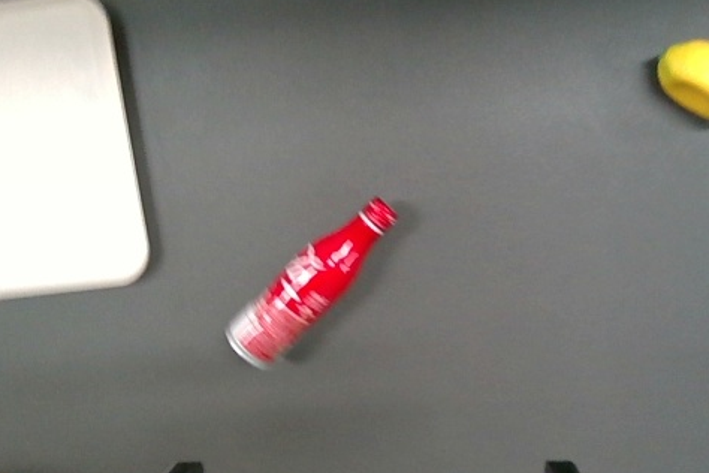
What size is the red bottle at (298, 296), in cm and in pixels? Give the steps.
Actual span ≈ 18.6 cm
Edges: (241, 354), (388, 207)
Span in pixels = √((388 − 241)² + (354 − 207)²) = 208 px
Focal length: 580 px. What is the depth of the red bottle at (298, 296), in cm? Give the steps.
Depth = focal length × actual span ÷ span in pixels = 580 × 18.6 ÷ 208 = 51.9 cm
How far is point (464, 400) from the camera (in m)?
0.557
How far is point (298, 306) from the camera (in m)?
0.497
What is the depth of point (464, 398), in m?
0.557
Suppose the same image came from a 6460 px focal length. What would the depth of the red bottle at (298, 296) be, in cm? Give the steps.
Depth = focal length × actual span ÷ span in pixels = 6460 × 18.6 ÷ 208 = 577.7 cm
